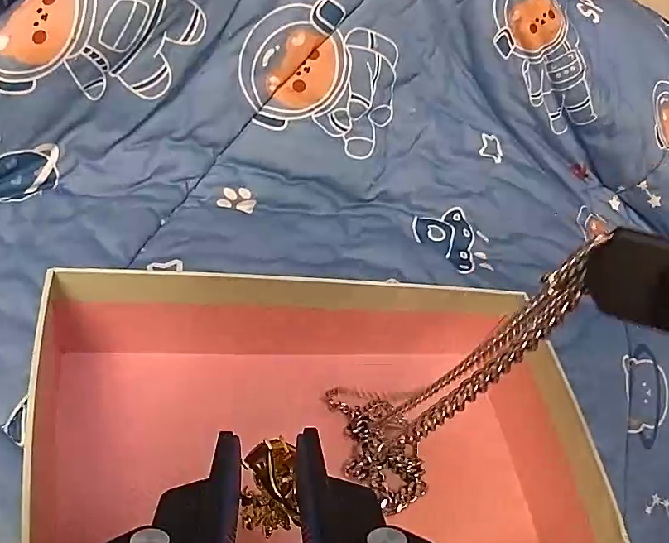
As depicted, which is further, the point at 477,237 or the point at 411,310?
the point at 477,237

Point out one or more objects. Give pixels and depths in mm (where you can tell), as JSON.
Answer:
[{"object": "shallow rectangular box", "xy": [296, 292], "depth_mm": 185}, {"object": "quilted blue astronaut-print blanket", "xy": [189, 153], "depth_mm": 264}, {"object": "chunky silver curb chain", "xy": [471, 377]}]

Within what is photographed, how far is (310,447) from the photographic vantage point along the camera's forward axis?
0.360 feet

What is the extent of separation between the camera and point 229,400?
0.19m

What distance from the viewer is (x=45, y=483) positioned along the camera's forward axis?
122mm

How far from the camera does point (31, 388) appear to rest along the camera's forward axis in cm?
11.7

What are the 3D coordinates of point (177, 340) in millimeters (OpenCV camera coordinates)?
(-61, 27, 189)

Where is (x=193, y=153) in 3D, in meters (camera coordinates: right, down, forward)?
(-0.076, -0.065, 0.265)

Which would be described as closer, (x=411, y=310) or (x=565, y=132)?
(x=411, y=310)

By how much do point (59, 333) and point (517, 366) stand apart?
0.642 feet

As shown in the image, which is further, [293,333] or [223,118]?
[223,118]

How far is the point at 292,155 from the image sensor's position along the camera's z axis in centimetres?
28.3

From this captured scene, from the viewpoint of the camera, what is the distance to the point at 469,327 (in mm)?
233

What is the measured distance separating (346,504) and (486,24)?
34.3 cm

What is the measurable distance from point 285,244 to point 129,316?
10.5cm

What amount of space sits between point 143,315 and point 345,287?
75mm

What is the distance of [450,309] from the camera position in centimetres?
21.9

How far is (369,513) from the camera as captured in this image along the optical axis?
0.09m
